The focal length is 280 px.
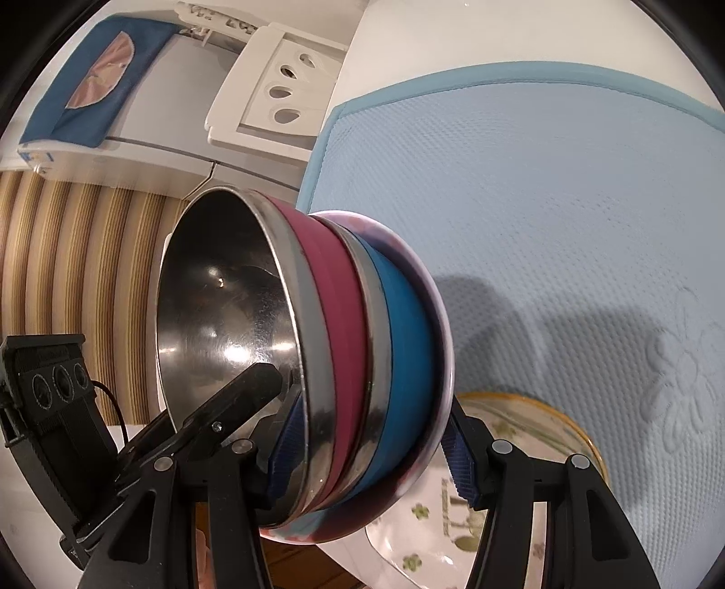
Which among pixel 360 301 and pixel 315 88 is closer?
pixel 360 301

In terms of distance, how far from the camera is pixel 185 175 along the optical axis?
69.4cm

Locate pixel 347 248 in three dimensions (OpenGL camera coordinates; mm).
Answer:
(-5, 22, -94)

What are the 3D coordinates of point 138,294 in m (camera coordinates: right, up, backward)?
(-1.058, 0.085, -0.999)

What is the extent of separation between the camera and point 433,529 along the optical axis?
0.183 m

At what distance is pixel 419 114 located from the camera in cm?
24.4

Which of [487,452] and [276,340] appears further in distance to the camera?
[276,340]

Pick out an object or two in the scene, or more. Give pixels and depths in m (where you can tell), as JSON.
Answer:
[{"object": "pale plate", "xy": [443, 317]}, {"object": "blue bowl", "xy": [408, 345], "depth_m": 0.096}, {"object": "yellow-rimmed plate", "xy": [544, 422], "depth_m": 0.141}, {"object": "magenta wall", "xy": [331, 326], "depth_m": 0.076}]

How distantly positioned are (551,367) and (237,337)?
21.1cm

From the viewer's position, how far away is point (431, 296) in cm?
10.8

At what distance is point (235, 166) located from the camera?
2.546 feet

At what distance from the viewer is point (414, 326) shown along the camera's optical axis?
102 mm

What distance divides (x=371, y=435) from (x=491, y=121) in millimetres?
270

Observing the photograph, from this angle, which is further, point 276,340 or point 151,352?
point 151,352

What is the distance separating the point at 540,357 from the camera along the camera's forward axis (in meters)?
0.166

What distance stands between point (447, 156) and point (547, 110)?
0.114 m

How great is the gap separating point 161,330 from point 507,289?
0.807 feet

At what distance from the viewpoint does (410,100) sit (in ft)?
0.826
